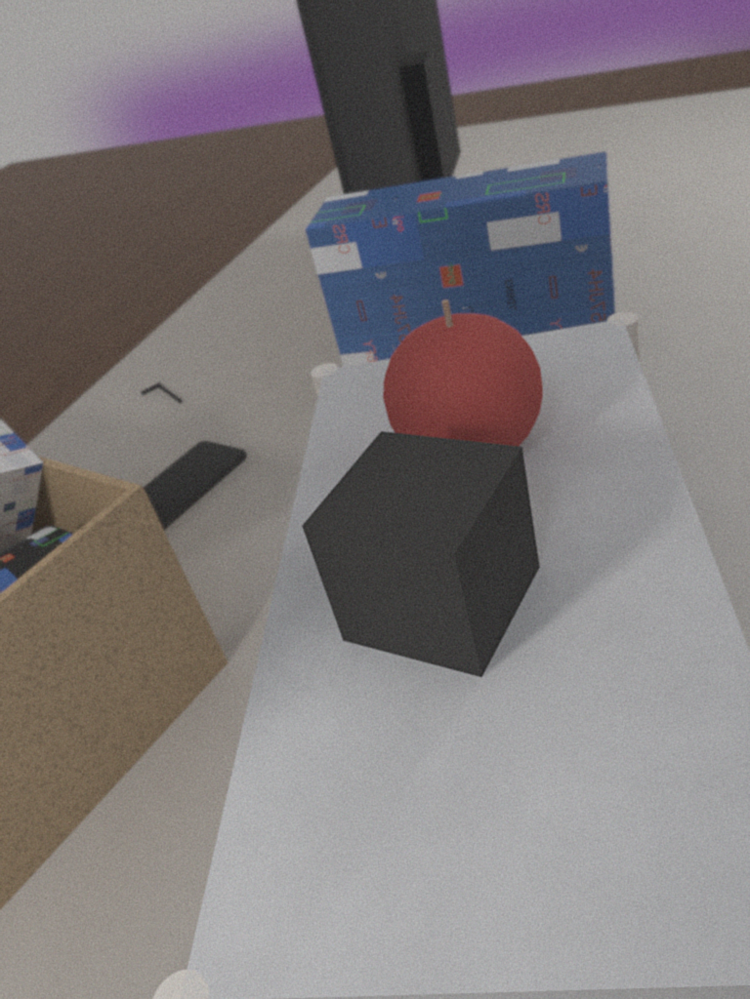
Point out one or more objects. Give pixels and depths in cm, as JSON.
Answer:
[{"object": "block", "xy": [428, 548], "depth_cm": 23.3}]

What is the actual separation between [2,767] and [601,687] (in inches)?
15.36

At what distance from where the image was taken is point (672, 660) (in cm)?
24.8

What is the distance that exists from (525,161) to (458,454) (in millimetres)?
1306

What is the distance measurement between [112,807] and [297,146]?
4.483 m

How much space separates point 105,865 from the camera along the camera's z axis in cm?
51.9

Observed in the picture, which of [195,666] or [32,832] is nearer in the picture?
[32,832]

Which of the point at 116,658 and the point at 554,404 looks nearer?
the point at 554,404

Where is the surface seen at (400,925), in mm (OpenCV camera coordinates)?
(6, 104, 204)

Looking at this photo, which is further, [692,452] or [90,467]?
[90,467]

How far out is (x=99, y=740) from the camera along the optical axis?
548mm

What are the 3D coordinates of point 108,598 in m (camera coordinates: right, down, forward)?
(-0.168, 0.063, 0.532)

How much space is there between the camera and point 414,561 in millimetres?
239

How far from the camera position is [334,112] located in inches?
25.12

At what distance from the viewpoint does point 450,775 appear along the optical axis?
0.768 feet

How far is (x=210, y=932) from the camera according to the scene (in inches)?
8.41

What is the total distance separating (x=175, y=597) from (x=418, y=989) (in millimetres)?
416

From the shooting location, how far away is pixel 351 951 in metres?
0.202
